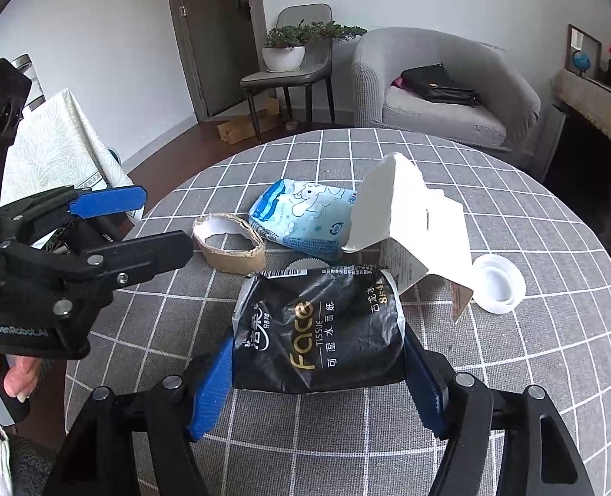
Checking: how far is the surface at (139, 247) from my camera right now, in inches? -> Close to 3.7 in.
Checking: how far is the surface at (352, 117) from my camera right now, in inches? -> Close to 59.1 in.
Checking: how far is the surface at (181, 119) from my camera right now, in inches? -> Close to 76.0 in.
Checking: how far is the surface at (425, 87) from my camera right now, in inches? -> Close to 33.6 in.
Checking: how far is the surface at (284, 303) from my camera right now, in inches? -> Close to 4.4 in.
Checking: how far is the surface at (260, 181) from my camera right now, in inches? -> Close to 9.6 in.
